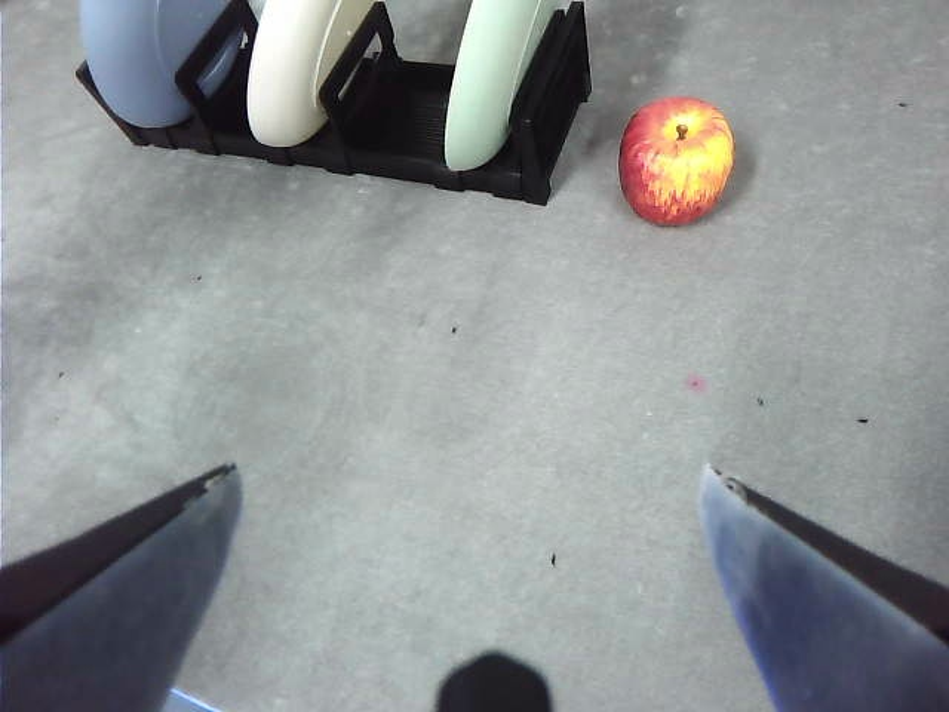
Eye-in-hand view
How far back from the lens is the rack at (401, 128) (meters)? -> Approximately 0.543 m
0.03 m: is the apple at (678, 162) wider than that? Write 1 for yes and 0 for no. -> 1
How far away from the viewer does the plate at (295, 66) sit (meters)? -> Approximately 0.420 m
